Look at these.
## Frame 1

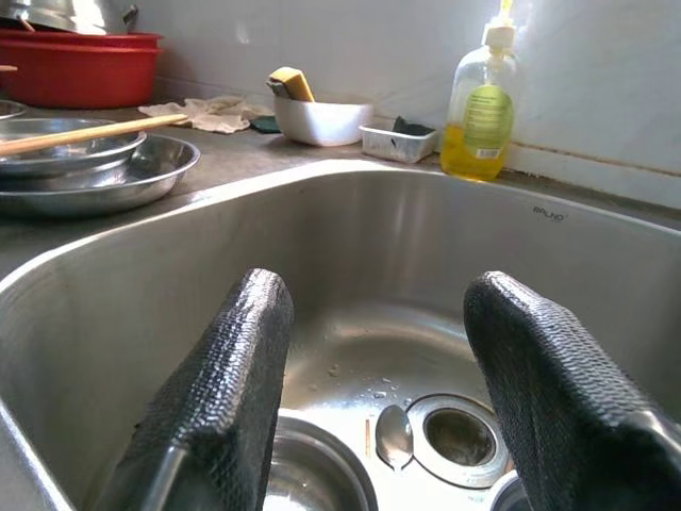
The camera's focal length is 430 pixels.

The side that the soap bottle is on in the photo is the right.
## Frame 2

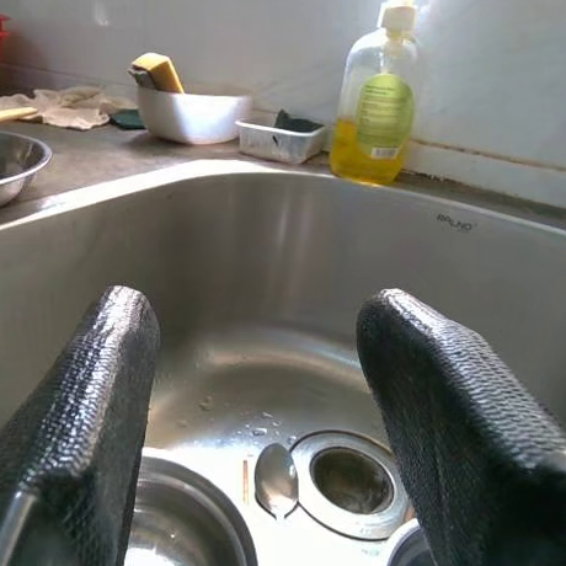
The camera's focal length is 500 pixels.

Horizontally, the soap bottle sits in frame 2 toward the right.
